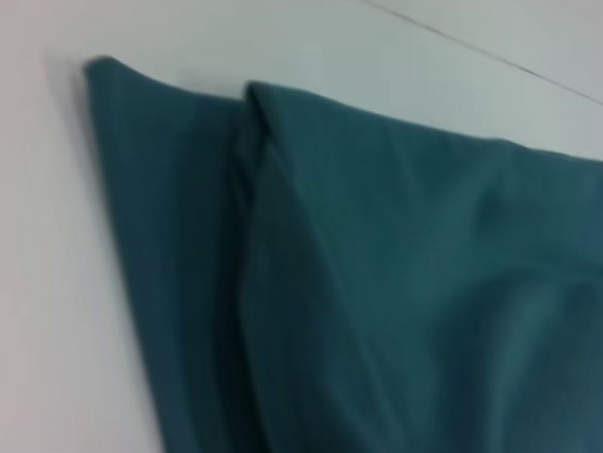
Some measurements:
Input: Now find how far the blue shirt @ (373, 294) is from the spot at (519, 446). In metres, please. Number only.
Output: 0.090
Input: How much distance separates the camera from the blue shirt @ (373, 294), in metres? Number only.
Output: 0.268
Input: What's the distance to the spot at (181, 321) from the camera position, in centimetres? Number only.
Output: 21.4
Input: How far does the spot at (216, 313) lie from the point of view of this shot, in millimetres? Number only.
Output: 220
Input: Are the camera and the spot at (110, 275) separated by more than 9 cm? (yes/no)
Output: Yes
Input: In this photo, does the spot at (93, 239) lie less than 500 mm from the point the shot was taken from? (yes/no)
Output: Yes
